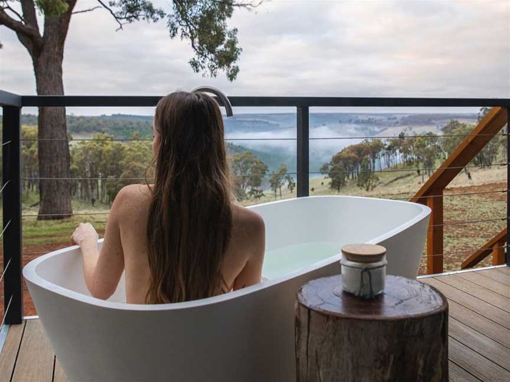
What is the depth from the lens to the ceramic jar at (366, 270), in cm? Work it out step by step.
Opposite edges: (364, 243), (364, 297)
True size across the line of sight ≈ 11.1 cm
Size in pixels = 297 - 243 = 54 px
Focal length ≈ 500 px
Distance = focal length × true size / size in pixels = 500 × 11.1 / 54 = 102.8 cm
